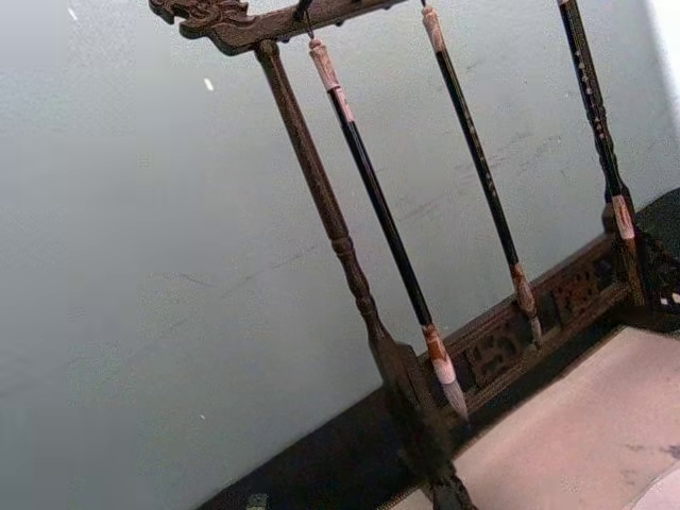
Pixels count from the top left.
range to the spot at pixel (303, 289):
41.9 centimetres
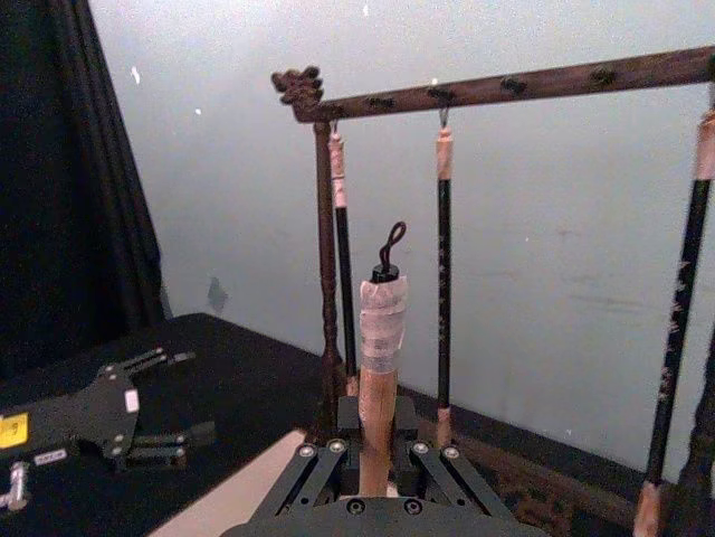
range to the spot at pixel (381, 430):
14.3 centimetres
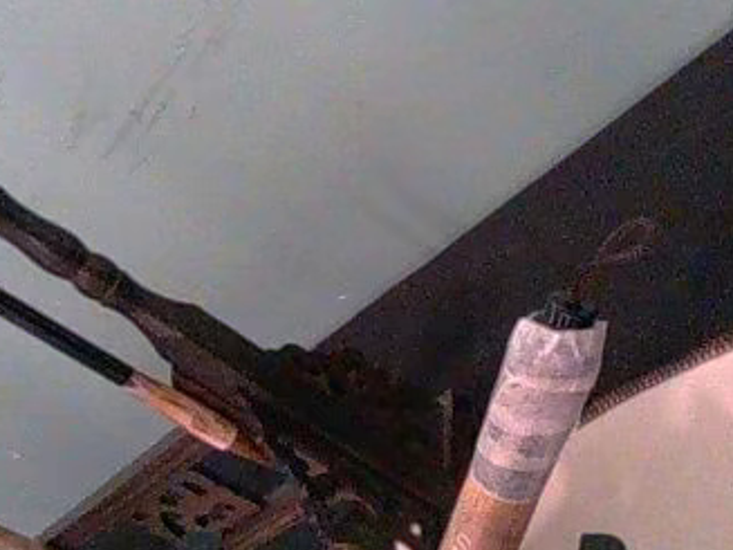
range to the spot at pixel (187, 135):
42.8 centimetres
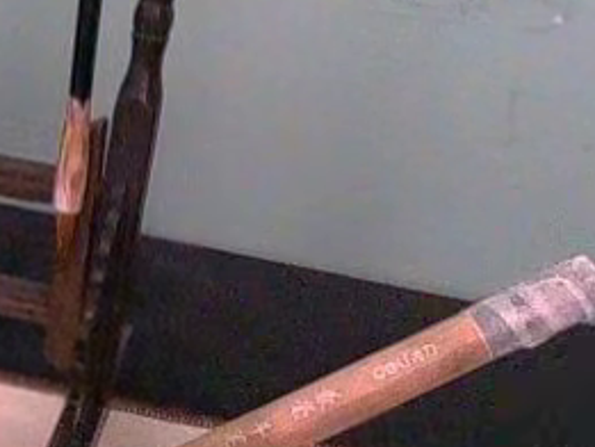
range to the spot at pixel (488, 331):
21.4 centimetres
